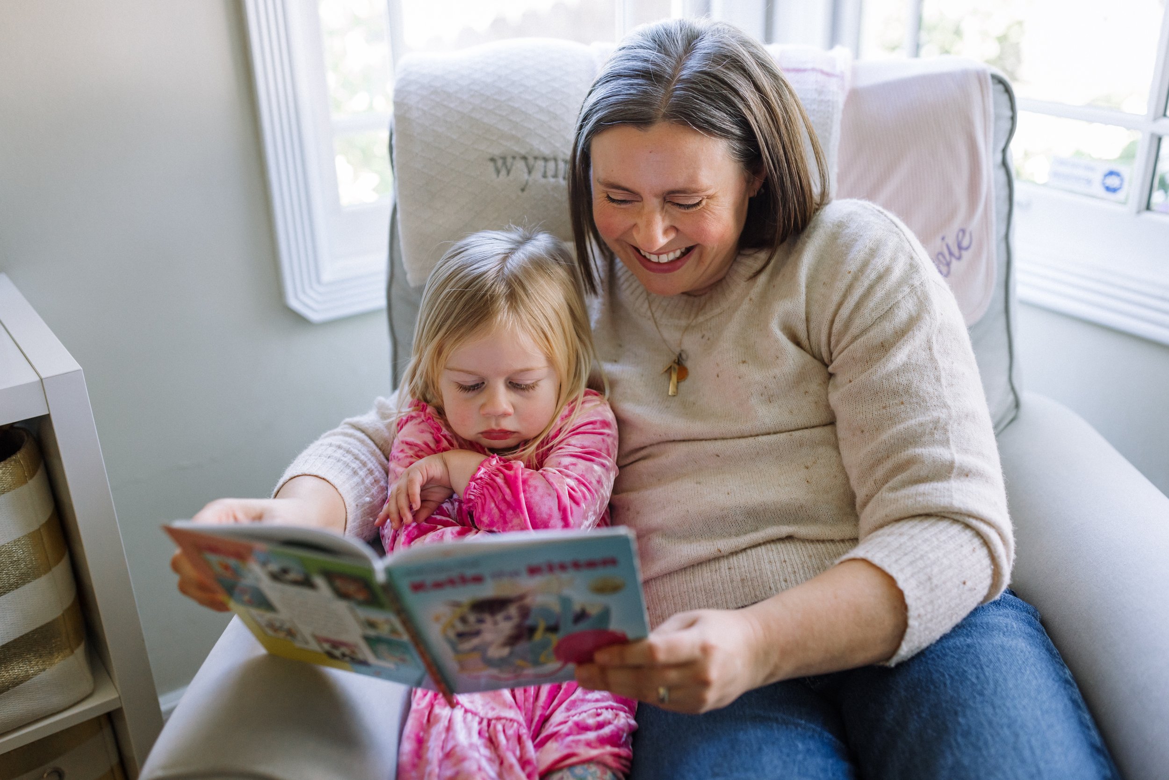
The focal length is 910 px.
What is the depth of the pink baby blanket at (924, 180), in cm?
132.9
